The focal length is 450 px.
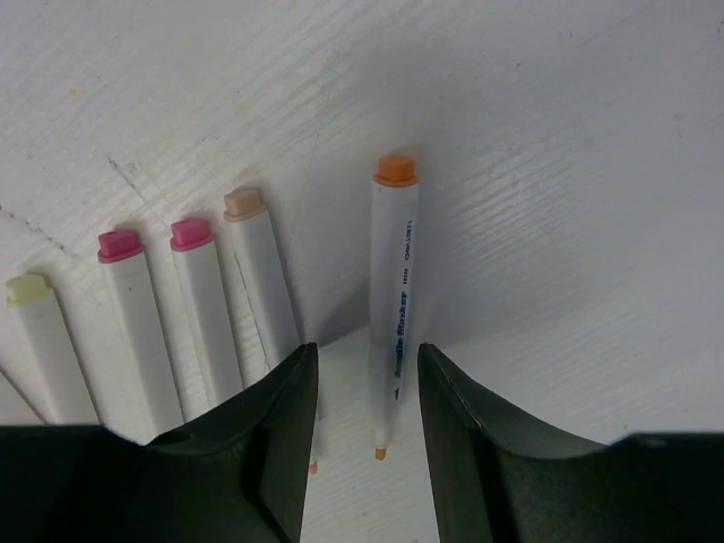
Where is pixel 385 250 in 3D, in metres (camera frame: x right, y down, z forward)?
(0.004, -0.009, 0.142)

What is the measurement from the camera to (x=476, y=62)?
12.0 cm

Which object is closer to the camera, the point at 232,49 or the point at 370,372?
the point at 232,49

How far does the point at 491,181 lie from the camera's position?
0.134 m

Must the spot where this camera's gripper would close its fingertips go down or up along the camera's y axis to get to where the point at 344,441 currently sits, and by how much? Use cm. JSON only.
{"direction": "down", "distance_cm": 4.7}

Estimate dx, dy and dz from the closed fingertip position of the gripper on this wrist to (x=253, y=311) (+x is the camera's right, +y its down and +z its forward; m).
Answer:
(-0.037, -0.007, -0.003)

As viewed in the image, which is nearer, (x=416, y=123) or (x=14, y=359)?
(x=416, y=123)

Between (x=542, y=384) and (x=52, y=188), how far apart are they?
17.8 centimetres

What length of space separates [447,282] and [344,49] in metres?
0.076

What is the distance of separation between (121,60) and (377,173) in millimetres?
78

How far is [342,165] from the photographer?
5.22 inches

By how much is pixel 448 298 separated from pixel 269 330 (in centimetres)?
6.1

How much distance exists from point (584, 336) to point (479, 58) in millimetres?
98

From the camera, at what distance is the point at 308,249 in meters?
0.144

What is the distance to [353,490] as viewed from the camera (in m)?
0.188

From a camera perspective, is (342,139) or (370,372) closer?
(342,139)

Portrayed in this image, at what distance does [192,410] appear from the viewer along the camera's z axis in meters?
0.171

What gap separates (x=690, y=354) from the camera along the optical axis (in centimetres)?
15.7

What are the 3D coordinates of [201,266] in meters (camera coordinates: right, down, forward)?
(-0.053, -0.004, 0.139)

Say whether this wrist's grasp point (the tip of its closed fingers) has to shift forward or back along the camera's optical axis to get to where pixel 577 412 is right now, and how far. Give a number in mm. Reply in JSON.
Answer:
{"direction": "forward", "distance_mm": 19}

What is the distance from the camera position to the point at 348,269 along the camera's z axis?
0.480 feet

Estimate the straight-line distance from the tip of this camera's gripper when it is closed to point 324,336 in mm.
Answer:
17

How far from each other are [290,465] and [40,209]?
11.7 centimetres

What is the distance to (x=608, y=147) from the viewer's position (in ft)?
0.422

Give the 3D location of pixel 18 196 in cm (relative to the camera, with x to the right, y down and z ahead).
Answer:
(-11.1, -2.6, 13.9)
